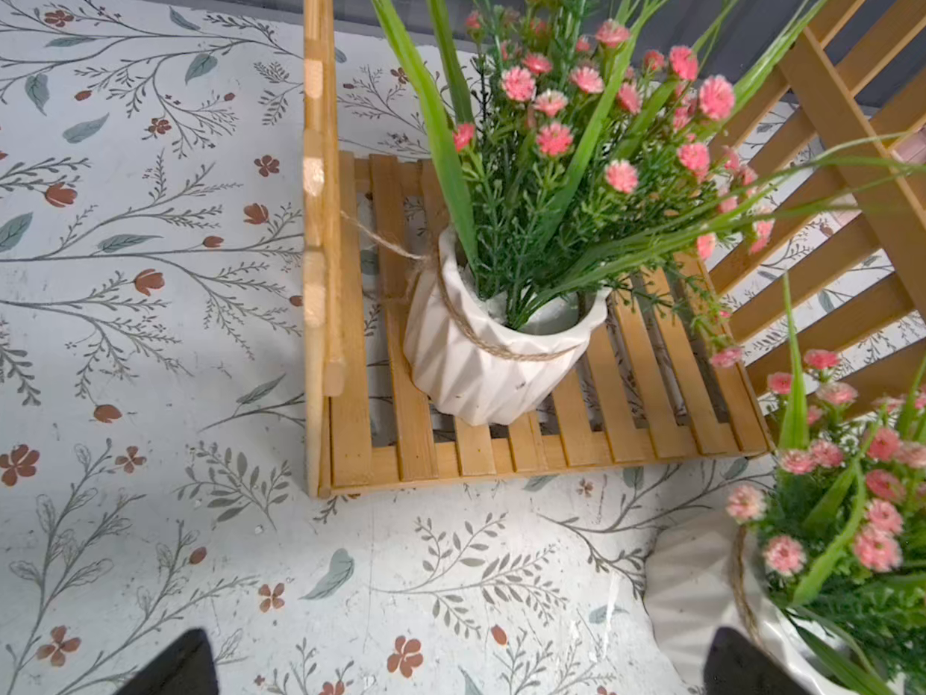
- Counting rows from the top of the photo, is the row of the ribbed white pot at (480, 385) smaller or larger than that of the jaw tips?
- The row number is smaller for the ribbed white pot at (480, 385).
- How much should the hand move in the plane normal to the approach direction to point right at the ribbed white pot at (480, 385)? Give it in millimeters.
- The sideways and vertical offset from the gripper's axis to the ribbed white pot at (480, 385) is 12 millimeters to the right and 27 millimeters down.
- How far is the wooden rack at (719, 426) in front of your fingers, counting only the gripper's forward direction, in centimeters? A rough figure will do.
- About 21 centimeters.
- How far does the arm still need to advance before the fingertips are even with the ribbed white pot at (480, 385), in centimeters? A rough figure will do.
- About 15 centimeters, forward only.
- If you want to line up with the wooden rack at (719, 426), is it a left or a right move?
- The wooden rack at (719, 426)? right.
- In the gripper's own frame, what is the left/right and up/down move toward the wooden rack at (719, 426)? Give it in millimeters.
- The sideways and vertical offset from the gripper's axis to the wooden rack at (719, 426) is 170 millimeters to the right and 90 millimeters down.
